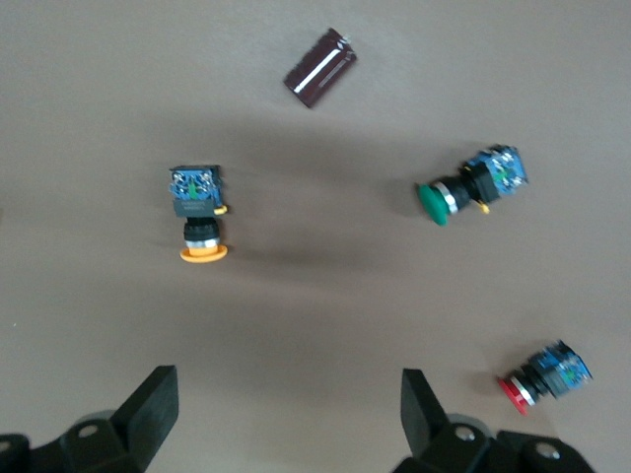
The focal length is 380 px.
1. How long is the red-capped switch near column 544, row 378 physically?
I'd put the red-capped switch near column 544, row 378 at 7.8 cm.
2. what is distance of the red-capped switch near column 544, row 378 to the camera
37.1 cm.
